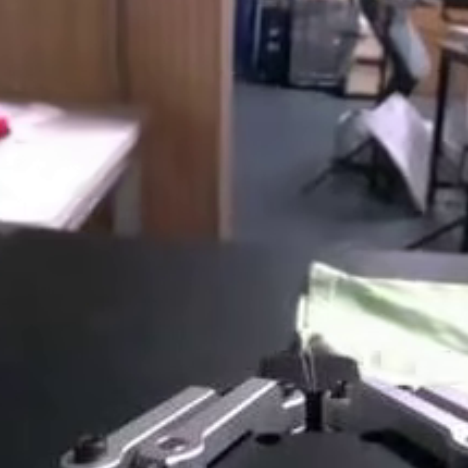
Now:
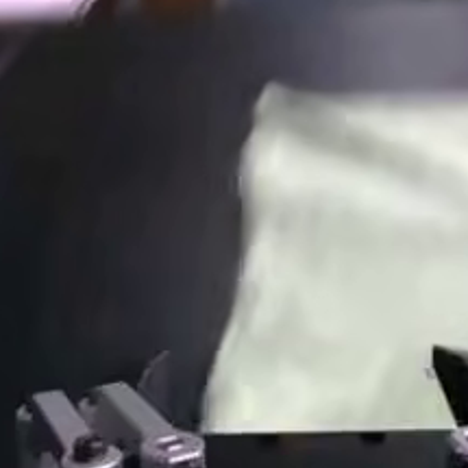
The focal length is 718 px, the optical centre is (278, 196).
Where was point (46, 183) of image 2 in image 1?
out of view
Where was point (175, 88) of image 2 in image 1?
[161, 331]
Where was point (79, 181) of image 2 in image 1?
[6, 455]
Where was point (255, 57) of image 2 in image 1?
[266, 302]
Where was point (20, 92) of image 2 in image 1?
out of view
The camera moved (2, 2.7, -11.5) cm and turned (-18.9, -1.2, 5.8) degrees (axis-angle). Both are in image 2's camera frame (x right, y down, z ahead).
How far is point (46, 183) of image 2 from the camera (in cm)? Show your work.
Same point in image 1: out of view, so can't triangulate
Estimated depth ≈ 45.4 cm
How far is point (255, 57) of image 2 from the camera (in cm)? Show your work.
Same point in image 1: (266, 302)
Lens distortion: small
With the camera's turn undone = (266, 302) rotated by (18.9, 1.2, -5.8) degrees = (280, 63)
Disparity in x = 280 − 255 = 25 px
Pixels from centre = 280 − 278 = 2 px
Depth = (focal length × move right − pixels from centre × move ahead) ÷ disparity = (718 × 2 − 2 × (-11.5)) ÷ 25 = (1436 − (-23)) ÷ 25 = 1459 ÷ 25 = 58.4 cm
